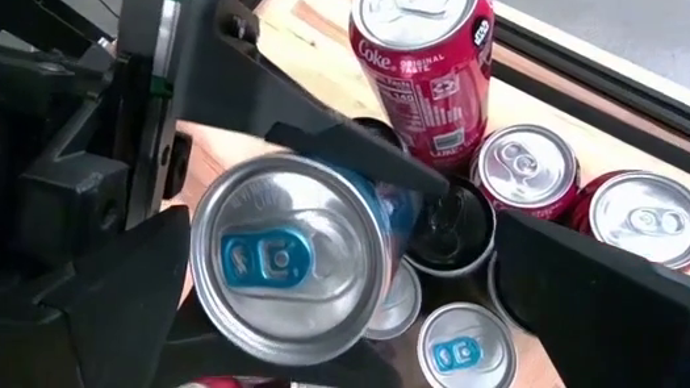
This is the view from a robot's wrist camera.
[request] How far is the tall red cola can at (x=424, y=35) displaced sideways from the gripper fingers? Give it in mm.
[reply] 30 right
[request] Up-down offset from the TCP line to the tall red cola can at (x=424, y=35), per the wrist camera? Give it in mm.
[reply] 41 up
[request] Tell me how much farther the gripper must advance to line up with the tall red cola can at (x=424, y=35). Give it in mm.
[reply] 67
